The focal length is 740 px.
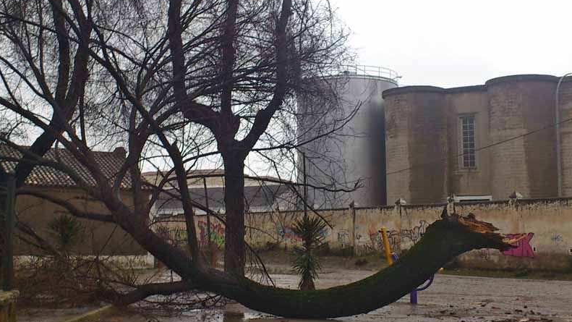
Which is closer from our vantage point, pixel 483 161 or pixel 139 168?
pixel 139 168

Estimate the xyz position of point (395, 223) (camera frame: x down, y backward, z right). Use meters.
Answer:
(2.48, -29.84, 4.39)

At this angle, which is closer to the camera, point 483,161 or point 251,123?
point 251,123

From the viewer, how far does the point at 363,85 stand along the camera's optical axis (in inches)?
1434

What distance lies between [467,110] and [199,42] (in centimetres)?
2962

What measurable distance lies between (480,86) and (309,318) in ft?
98.1

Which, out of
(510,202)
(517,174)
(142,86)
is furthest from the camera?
(517,174)

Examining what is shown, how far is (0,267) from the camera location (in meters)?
7.41

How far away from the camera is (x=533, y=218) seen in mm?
25020

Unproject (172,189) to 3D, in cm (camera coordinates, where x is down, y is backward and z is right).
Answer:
(42, -1091, -168)

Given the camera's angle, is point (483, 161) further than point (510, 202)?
Yes

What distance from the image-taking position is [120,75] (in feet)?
28.5

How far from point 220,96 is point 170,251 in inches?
89.3

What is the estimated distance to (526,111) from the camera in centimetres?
3485

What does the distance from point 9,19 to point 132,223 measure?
2876 millimetres

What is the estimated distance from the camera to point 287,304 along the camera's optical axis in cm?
943

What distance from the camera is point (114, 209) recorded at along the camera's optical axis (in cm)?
906

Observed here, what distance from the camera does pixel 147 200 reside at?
10892 mm

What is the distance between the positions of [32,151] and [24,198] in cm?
909

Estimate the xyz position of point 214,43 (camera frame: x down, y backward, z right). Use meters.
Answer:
(-1.58, -9.94, -0.97)

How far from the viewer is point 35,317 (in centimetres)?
862

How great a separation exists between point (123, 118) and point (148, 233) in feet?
5.34

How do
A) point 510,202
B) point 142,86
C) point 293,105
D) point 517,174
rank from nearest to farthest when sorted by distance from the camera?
1. point 142,86
2. point 293,105
3. point 510,202
4. point 517,174
